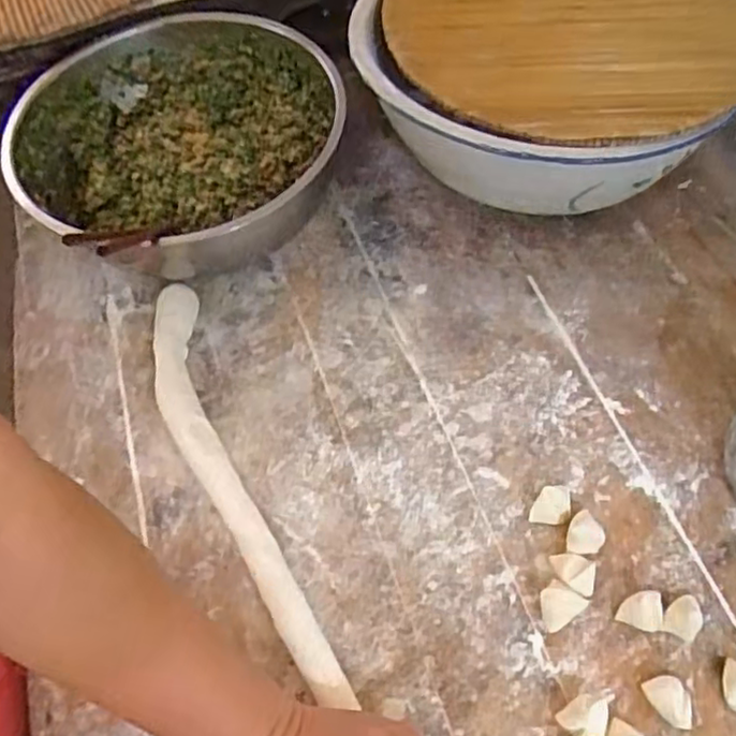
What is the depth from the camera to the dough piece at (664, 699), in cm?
46.4
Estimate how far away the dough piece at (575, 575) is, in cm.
51.0
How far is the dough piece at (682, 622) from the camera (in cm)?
49.0
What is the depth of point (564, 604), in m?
0.490
